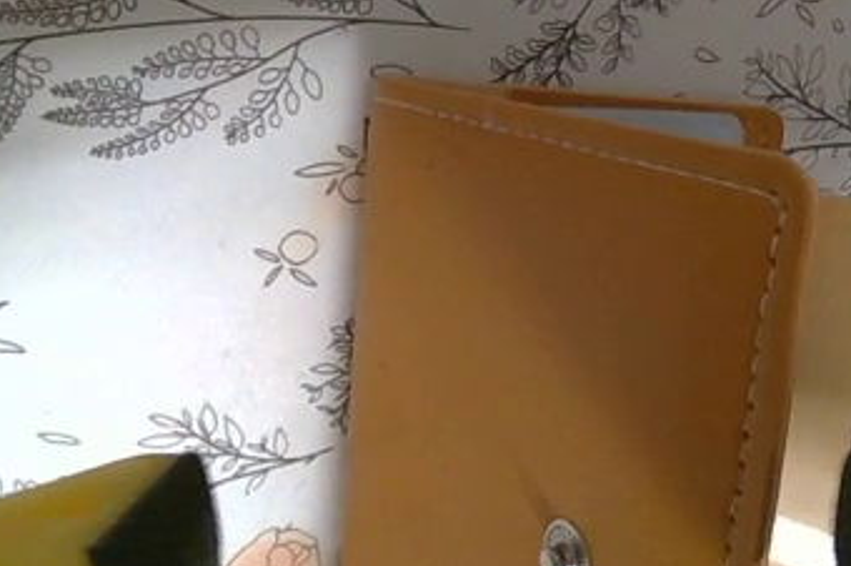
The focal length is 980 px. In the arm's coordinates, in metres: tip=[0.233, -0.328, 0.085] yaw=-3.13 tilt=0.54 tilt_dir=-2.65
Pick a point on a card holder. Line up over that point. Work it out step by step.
Card holder: at (606, 281)
Where the gripper would land: (313, 277)
Offset right in the image ≈ 0.018 m
Offset up in the image ≈ 0.014 m
Image right, in the arm's axes = (cos(yaw), sin(yaw)) = (cos(-3.13), sin(-3.13)) = (-1.000, -0.012)
Image up, in the arm's axes = (-sin(yaw), cos(yaw)) = (0.012, -1.000)
Move = offset right × image right + offset up × image up = 0.018 × (-1.000, -0.012) + 0.014 × (0.012, -1.000) = (-0.018, -0.014) m
Goal = tip + move = (0.233, -0.328) + (-0.018, -0.014) = (0.215, -0.342) m
Distance to move = √((-0.018)² + (-0.014)²) = 0.023 m
Lined up already (within 0.02 m)? 0.023 ≥ 0.02, so no
